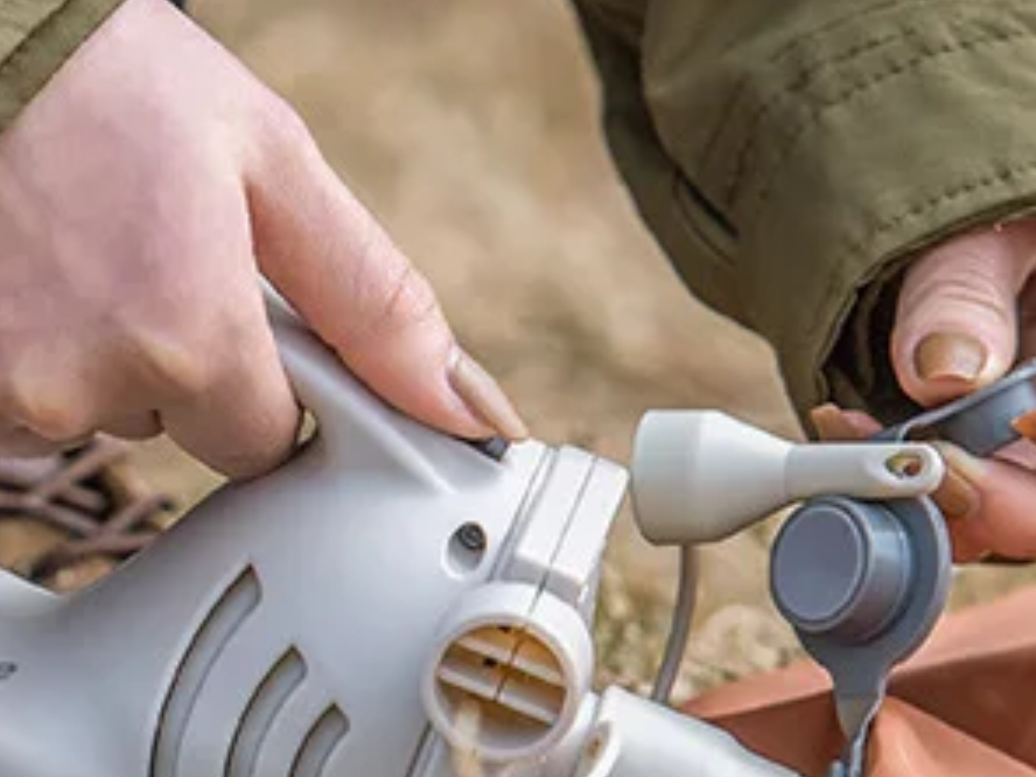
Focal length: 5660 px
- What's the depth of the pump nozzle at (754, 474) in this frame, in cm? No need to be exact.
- approx. 89 centimeters
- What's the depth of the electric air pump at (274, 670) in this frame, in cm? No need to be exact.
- approx. 89 centimeters
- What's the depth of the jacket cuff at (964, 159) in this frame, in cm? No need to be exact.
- approx. 92 centimeters
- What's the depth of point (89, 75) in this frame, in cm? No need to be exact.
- approx. 86 centimeters
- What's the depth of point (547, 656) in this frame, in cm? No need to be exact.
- approx. 87 centimeters
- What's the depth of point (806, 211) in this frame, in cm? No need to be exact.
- approx. 94 centimeters
